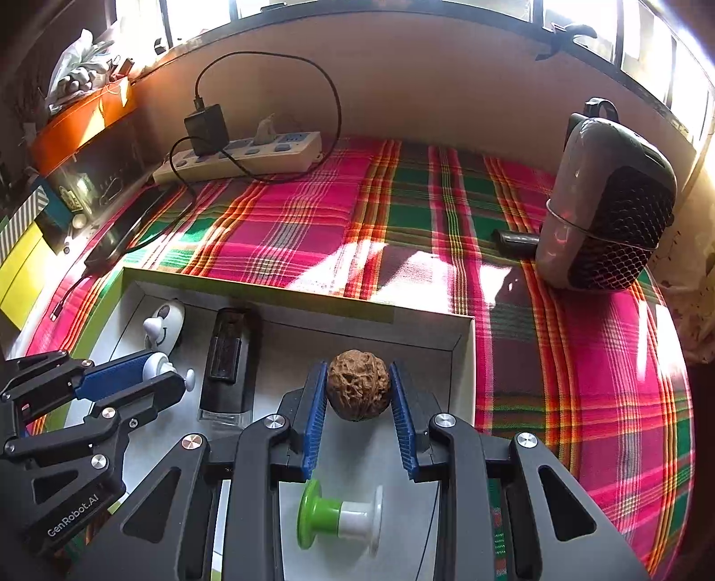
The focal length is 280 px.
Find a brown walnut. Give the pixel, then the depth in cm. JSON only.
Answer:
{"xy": [357, 384], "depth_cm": 10.3}

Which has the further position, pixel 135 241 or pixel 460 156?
pixel 460 156

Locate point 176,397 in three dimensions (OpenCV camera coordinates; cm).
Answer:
(-9.3, 5.1, 11.5)

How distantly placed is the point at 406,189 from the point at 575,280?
17.6cm

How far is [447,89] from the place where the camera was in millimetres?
262

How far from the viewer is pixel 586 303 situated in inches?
6.39

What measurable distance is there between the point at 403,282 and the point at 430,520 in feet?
0.467

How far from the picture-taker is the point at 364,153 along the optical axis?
306 mm

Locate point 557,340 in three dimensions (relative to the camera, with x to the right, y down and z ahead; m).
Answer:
(0.135, 0.027, 0.147)

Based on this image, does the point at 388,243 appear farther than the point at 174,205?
No

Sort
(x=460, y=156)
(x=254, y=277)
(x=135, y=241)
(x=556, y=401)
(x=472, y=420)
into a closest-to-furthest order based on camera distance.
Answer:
(x=472, y=420), (x=556, y=401), (x=254, y=277), (x=135, y=241), (x=460, y=156)

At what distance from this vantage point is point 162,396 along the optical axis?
0.105 metres

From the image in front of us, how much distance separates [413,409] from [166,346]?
14.5 centimetres

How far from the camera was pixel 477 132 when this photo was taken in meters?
0.299

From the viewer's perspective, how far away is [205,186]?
0.946 ft

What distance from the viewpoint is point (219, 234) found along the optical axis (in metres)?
0.216

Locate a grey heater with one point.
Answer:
(603, 205)

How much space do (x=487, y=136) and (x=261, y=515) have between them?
0.424 meters

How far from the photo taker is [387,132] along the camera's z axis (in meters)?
0.334
